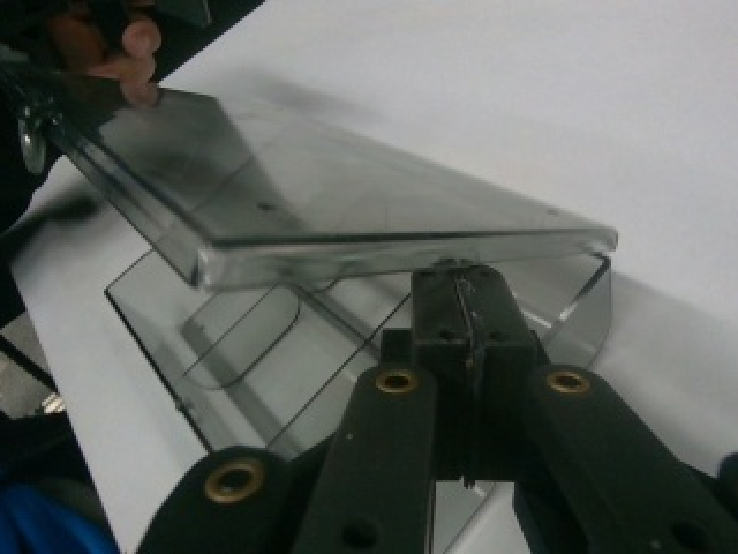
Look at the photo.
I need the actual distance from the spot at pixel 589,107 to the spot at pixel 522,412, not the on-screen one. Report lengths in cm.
22.2 centimetres
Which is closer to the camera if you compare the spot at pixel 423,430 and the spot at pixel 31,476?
The spot at pixel 423,430
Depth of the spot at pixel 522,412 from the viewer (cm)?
7.1 centimetres
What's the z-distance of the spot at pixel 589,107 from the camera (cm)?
24.6 centimetres
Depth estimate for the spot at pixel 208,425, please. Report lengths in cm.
19.0 centimetres
